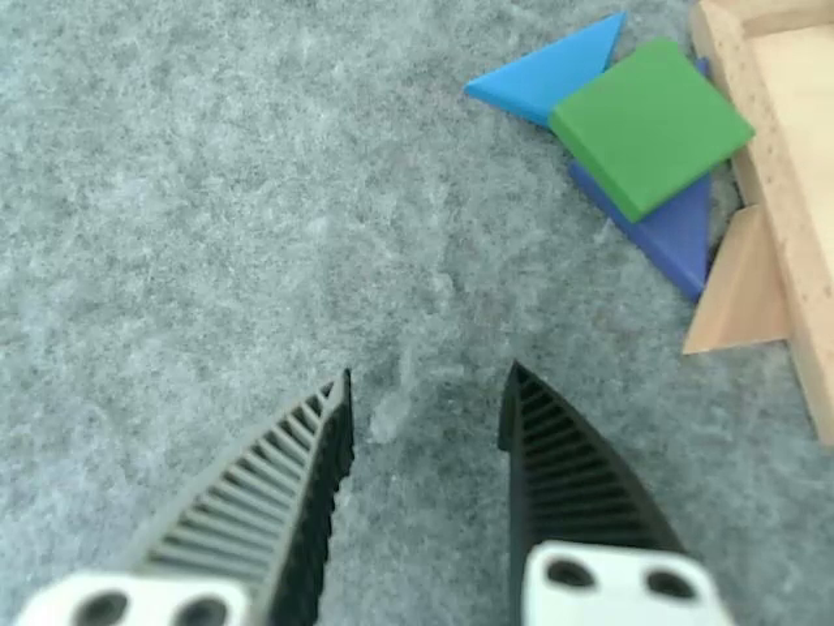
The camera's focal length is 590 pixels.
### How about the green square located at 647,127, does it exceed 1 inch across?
Yes

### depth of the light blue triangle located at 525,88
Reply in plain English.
From where the picture was taken, the light blue triangle located at 525,88 is about 15.4 centimetres away.

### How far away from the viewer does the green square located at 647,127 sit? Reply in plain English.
Relative to the camera, the green square located at 647,127 sits at a depth of 14.4 centimetres.

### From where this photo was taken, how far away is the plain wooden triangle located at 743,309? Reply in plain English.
The plain wooden triangle located at 743,309 has a depth from the camera of 13.7 centimetres.

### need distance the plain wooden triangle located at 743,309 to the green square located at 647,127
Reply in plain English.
Taking depth into account, the plain wooden triangle located at 743,309 and the green square located at 647,127 are 4.9 centimetres apart.

